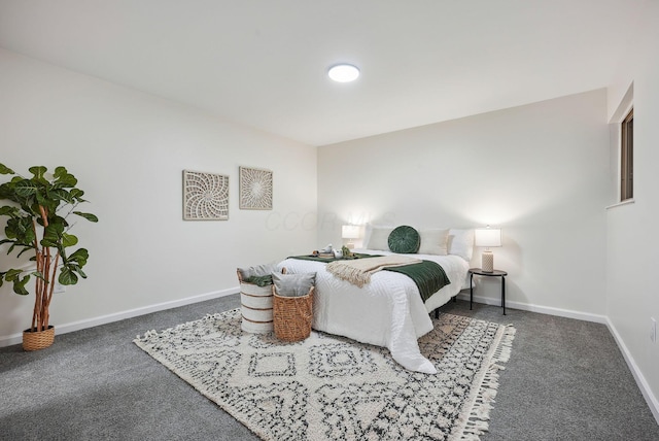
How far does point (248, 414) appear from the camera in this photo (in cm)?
164

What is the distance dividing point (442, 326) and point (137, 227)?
11.2 ft

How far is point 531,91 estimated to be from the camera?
10.6 ft

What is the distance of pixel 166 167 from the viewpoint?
357 centimetres

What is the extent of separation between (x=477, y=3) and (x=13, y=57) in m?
3.73

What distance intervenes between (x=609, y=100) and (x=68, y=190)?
534 centimetres

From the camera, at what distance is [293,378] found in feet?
6.51

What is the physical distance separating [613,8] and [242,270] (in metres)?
3.38

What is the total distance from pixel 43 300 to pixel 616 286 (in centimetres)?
500

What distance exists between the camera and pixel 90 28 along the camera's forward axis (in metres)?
2.24

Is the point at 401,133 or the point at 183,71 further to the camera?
the point at 401,133

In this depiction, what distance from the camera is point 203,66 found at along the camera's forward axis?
2.77m

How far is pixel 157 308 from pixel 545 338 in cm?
403

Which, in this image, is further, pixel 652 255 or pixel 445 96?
pixel 445 96

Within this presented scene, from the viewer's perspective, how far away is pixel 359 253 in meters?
3.77

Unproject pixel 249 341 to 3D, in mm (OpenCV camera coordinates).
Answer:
(-684, 1037, 2566)

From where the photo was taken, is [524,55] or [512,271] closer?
[524,55]

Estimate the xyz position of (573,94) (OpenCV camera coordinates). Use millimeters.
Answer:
(2663, -1379, 3273)

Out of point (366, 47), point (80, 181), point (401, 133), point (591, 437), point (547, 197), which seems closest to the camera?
point (591, 437)

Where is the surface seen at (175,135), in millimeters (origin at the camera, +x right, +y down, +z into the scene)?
(-1877, -1036, 3650)

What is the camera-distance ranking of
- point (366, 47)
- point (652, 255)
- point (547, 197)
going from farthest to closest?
1. point (547, 197)
2. point (366, 47)
3. point (652, 255)

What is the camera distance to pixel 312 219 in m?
5.66

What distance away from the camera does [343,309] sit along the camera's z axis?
262 centimetres
